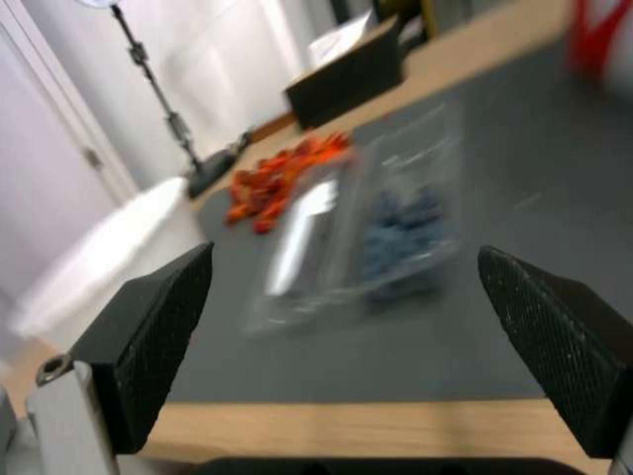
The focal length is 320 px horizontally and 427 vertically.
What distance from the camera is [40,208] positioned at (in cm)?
86.8

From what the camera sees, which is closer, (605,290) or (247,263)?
(605,290)

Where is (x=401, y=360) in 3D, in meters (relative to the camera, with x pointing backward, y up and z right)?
(-0.213, -0.059, 0.055)

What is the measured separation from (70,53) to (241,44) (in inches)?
21.53

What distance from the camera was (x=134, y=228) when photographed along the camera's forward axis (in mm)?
496

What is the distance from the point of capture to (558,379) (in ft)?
0.269

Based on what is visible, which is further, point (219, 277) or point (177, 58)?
point (177, 58)

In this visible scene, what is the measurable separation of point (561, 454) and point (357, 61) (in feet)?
1.740

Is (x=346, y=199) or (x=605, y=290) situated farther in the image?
(x=346, y=199)

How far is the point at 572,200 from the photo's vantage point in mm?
217

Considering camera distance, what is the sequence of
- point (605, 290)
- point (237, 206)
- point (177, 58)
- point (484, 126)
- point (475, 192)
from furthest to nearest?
point (177, 58) > point (237, 206) > point (484, 126) > point (475, 192) > point (605, 290)

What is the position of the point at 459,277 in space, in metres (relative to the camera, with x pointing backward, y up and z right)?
(-0.229, -0.019, 0.100)

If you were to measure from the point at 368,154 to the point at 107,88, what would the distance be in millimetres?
891

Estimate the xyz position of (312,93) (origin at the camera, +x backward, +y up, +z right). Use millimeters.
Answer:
(-615, 215, -12)

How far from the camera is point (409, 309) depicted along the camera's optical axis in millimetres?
235

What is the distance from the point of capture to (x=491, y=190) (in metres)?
0.263

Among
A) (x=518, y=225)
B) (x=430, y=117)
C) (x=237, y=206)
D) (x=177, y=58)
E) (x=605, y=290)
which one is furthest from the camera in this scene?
(x=177, y=58)

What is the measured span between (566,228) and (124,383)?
0.246 meters

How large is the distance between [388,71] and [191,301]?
55.0cm

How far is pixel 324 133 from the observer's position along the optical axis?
0.599 m

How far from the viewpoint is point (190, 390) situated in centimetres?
31.5

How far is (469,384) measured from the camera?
0.593ft

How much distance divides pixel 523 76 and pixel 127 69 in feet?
3.142
